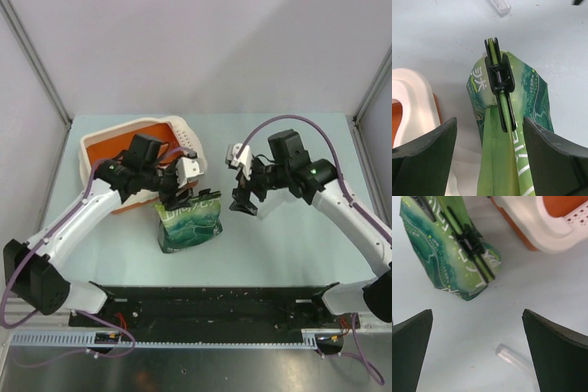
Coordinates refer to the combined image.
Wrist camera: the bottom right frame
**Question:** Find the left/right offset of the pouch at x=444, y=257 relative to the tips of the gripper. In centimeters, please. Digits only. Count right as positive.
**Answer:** -4.8

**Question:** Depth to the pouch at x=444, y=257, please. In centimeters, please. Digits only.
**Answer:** 23.3

